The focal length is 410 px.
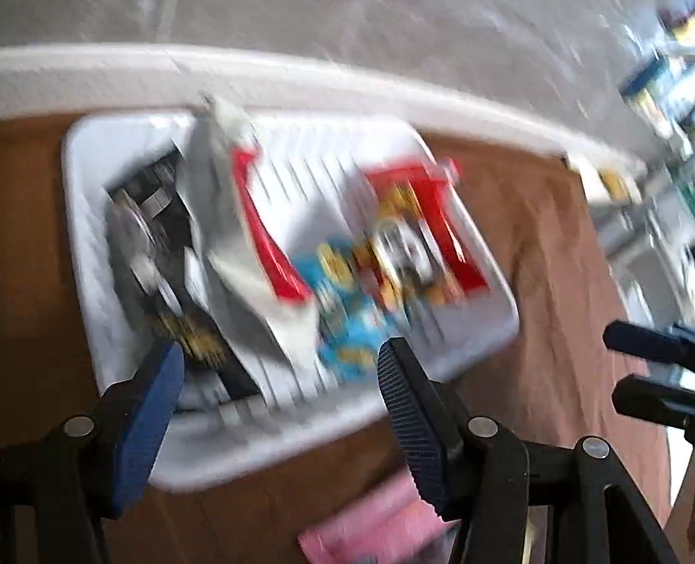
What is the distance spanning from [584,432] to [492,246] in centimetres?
22.7

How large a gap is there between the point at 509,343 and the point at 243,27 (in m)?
0.332

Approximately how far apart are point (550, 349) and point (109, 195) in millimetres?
412

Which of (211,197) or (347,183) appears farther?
(347,183)

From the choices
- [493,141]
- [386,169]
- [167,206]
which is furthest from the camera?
[493,141]

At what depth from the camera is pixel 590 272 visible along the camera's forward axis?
0.516m

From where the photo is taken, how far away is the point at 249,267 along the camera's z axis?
0.232 metres

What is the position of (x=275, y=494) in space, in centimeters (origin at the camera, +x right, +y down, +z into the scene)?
(-3.7, 12.5, 21.6)

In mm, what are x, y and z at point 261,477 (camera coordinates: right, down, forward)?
(-45, 114, 215)

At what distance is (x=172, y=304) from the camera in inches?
7.70

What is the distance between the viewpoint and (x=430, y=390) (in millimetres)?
97

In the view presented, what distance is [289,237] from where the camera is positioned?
0.290 meters

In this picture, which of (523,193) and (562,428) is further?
(523,193)

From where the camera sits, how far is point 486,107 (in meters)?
0.412

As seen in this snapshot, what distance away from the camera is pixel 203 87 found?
24.1 cm

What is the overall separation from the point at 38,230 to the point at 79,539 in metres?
0.211

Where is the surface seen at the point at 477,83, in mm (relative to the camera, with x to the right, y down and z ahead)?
(134, -188, 358)

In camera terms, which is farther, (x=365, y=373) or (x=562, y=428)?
(x=562, y=428)

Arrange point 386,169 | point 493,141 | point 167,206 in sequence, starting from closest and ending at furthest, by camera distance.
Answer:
point 167,206
point 386,169
point 493,141

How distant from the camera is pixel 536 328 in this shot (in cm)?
39.1

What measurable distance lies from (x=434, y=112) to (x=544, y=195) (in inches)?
9.72

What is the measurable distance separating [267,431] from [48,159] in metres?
0.212

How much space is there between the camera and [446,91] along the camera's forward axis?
36.0cm
